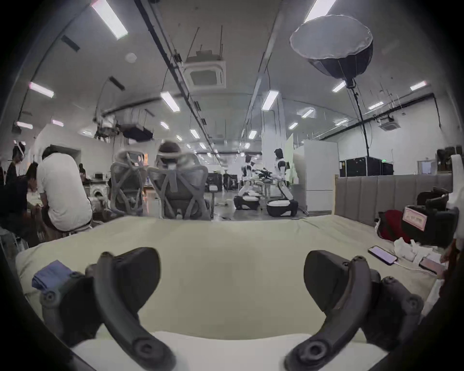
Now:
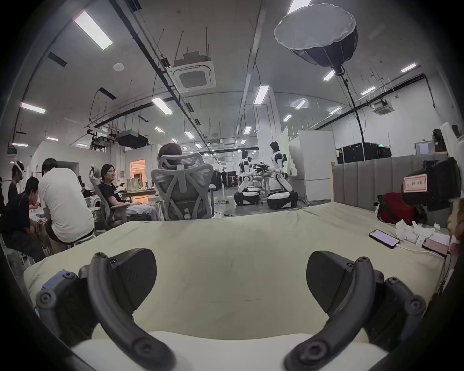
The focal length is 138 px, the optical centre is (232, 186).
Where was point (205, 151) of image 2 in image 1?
[208, 151]
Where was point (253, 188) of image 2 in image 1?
[253, 193]
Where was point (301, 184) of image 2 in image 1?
[302, 193]
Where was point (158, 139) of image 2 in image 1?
[163, 135]
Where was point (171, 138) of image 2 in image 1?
[176, 134]
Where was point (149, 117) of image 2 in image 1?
[156, 111]
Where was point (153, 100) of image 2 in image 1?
[161, 95]
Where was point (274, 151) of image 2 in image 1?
[278, 158]
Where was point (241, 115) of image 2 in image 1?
[248, 119]
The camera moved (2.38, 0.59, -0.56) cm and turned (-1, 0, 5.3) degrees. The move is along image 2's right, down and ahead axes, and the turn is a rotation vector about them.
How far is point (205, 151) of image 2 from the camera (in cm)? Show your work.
In image 1: (208, 151)
Lens distortion: small
Corrected for the turn = (208, 151) rotated by (1, 0, -5.3) degrees = (205, 151)
Disparity in x = 205 − 205 = 0 px, too small to triangulate
Depth by eye ≈ 757.0 cm
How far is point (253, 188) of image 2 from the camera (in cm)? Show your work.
In image 1: (253, 193)
Lens distortion: small
Corrected for the turn = (253, 193) rotated by (1, 0, -5.3) degrees = (253, 189)
Disparity in y = 189 − 188 = 1 px, too small to triangulate
Depth by eye ≈ 424.8 cm
